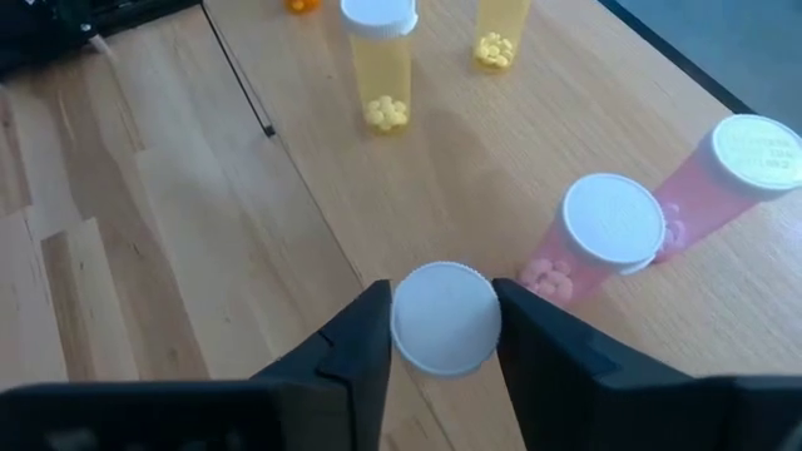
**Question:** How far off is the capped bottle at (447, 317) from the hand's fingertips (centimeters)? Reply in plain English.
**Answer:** Distance from the fingertips to the capped bottle at (447, 317): 1.7 cm.

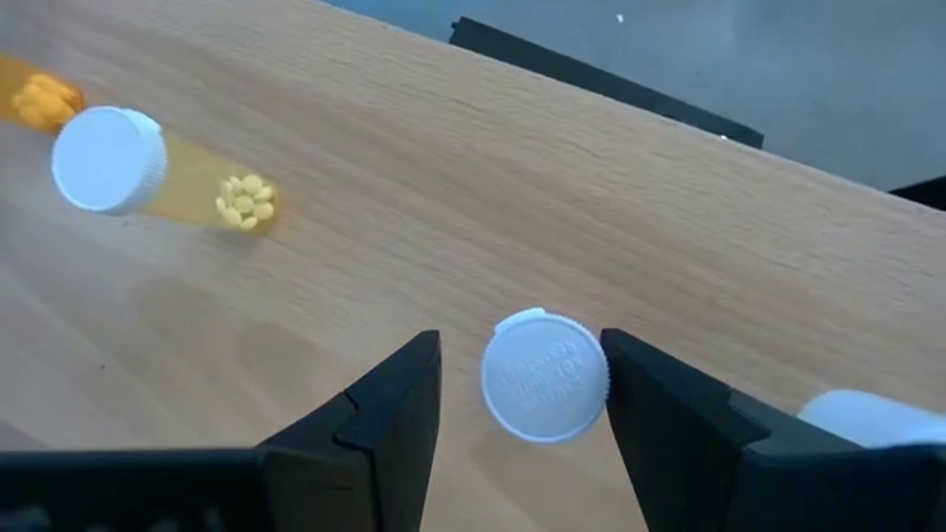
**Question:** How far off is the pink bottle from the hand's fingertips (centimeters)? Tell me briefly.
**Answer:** Distance from the fingertips to the pink bottle: 1.4 cm.

